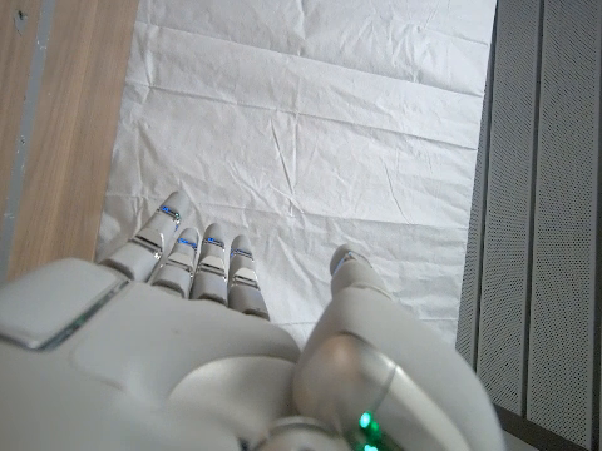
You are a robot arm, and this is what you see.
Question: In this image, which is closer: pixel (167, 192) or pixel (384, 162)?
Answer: Pixel (167, 192).

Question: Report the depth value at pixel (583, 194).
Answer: 122.1 cm.

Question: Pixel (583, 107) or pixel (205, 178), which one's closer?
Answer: Pixel (205, 178).

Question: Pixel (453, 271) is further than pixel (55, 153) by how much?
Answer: 48.7 cm.

